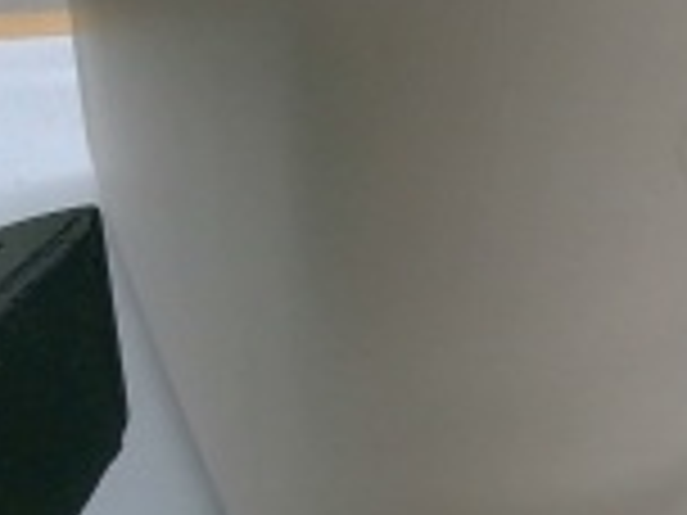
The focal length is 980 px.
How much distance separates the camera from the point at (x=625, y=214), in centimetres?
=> 9.8
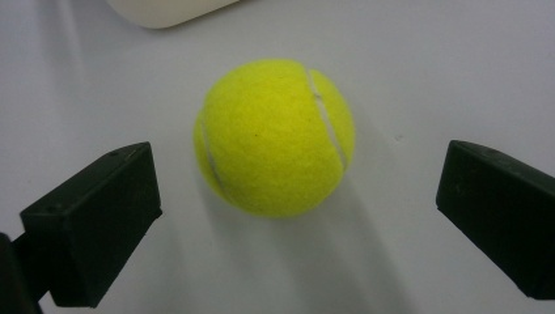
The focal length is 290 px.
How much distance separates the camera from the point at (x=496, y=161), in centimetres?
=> 7.3
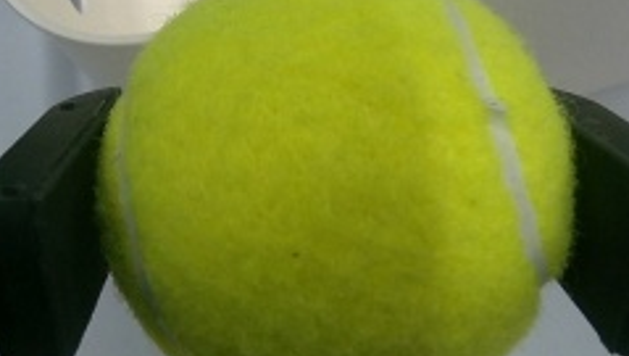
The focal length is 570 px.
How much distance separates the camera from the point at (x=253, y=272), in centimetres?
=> 7.3
